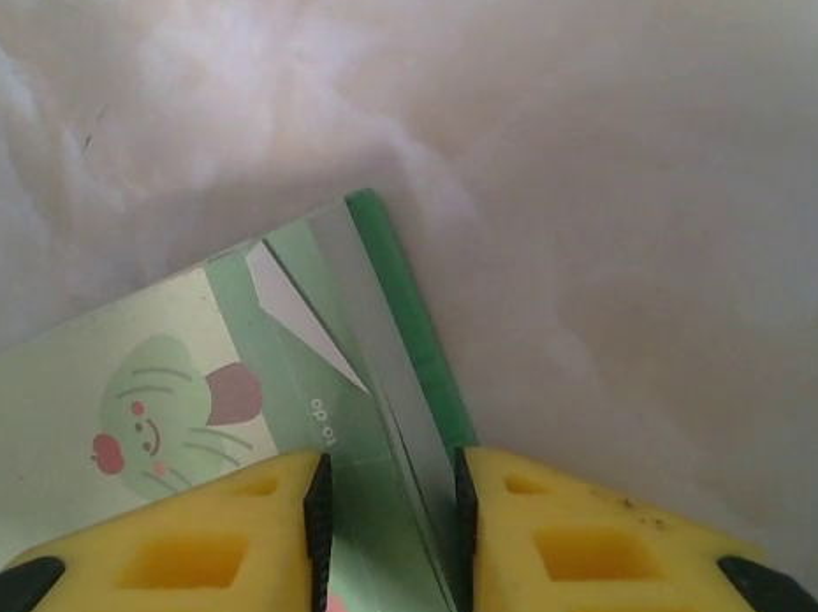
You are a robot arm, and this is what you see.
Lateral offset direction of the green-backed notepad near (x=289, y=343) relative to the TCP: left or right? left
How far ahead along the tool axis is the green-backed notepad near (x=289, y=343) from the TCP? 1.1 centimetres
Which way, up or down in the wrist camera picture, should the jaws move so they point straight at the green-backed notepad near (x=289, y=343)? up
